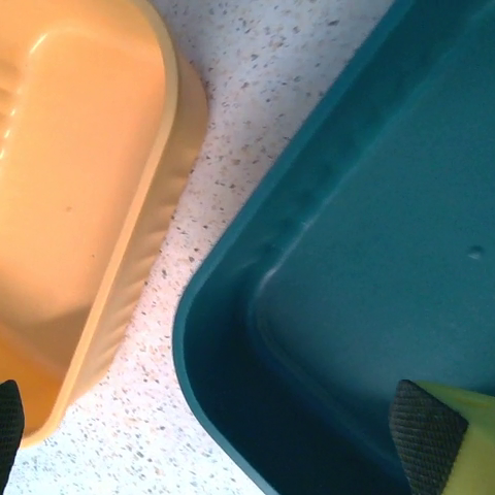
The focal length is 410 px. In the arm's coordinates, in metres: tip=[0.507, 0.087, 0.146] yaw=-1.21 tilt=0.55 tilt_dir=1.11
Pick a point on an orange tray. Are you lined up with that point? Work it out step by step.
Orange tray: at (55, 123)
Going straight down, the gripper lands at: (299, 302)
Gap right in the picture: about -0.156 m
Gap up in the picture: about 0.109 m
Picture right, in the arm's axes = (cos(yaw), sin(yaw)) = (cos(-1.21), sin(-1.21)) = (0.353, -0.936)
Picture up, in the arm's axes = (-sin(yaw), cos(yaw)) = (0.936, 0.353)
Move = gap right * picture right + gap up * picture up = -0.156 * (0.353, -0.936) + 0.109 * (0.936, 0.353) = (0.047, 0.184) m
Goal = tip + move = (0.507, 0.087) + (0.047, 0.184) = (0.554, 0.271) m
Distance to move = sqrt(0.047^2 + 0.184^2) = 0.190 m
Lined up (within 0.02 m)? 0.190 >= 0.02, so no
